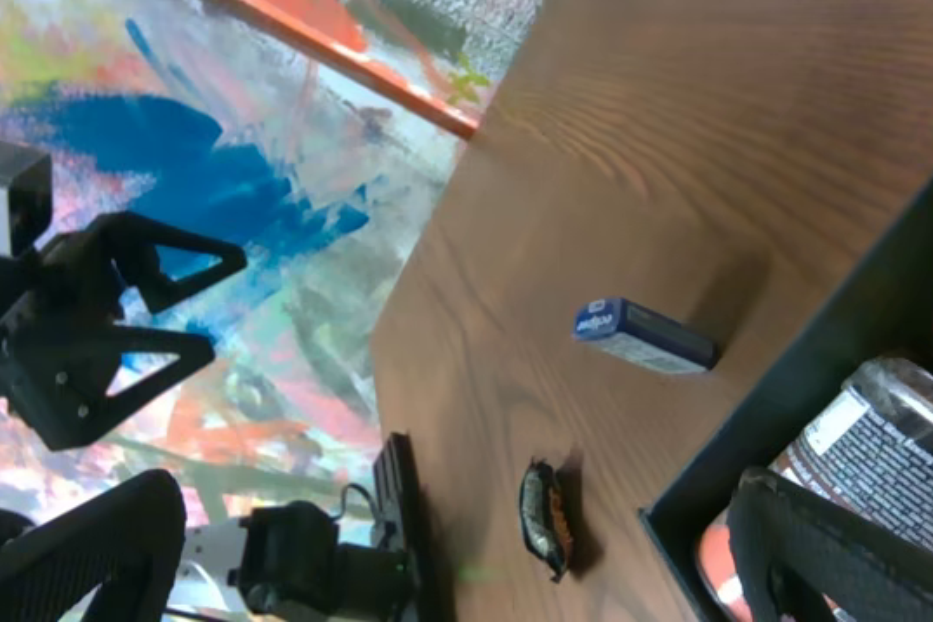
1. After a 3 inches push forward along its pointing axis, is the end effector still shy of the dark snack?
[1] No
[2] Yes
2
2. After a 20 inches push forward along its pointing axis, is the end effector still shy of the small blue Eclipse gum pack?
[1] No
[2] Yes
1
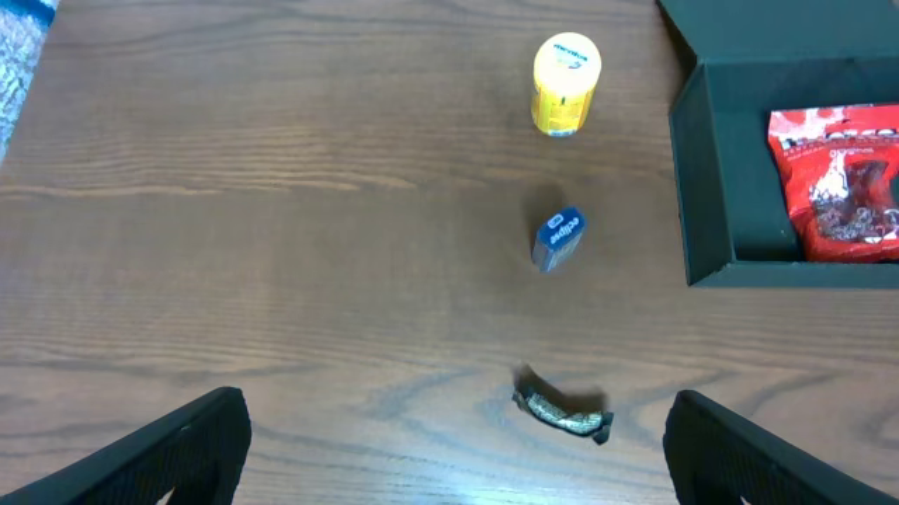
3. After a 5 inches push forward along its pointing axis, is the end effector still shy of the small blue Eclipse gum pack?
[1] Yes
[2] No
1
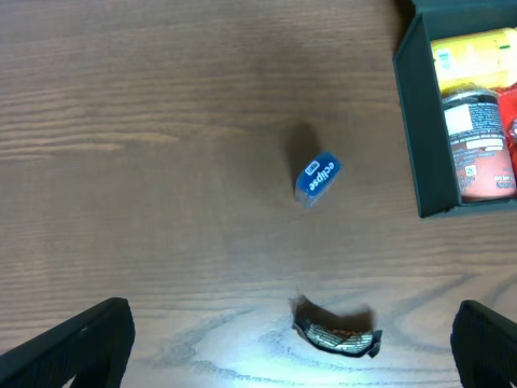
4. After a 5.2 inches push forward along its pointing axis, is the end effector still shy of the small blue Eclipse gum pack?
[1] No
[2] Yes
2
